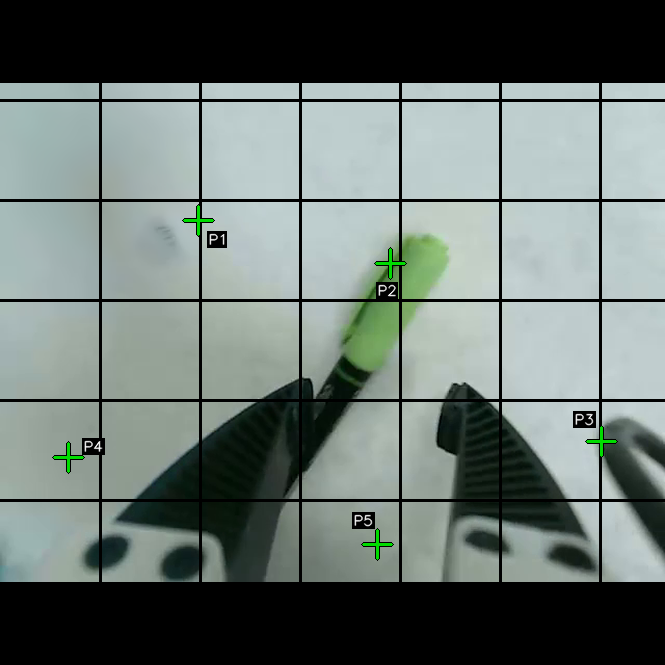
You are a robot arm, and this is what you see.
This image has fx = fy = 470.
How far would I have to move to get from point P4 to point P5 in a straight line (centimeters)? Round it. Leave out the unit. 13
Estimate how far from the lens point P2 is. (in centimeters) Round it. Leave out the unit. 15
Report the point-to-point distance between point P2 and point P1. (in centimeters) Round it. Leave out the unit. 7
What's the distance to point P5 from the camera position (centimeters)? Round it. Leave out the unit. 18
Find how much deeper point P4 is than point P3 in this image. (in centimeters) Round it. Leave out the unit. 4
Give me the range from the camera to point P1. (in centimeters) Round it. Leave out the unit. 16
